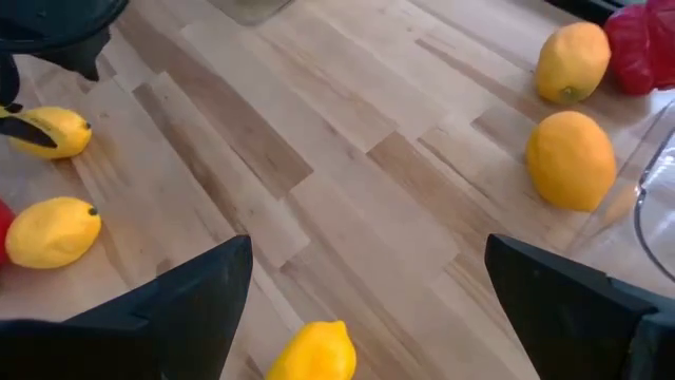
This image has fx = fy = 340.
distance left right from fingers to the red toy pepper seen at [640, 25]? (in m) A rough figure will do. Right by 0.23 meters
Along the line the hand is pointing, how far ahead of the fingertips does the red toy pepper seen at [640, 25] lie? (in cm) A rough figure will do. 21 centimeters
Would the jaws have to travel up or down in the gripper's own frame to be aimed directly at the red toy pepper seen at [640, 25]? Up
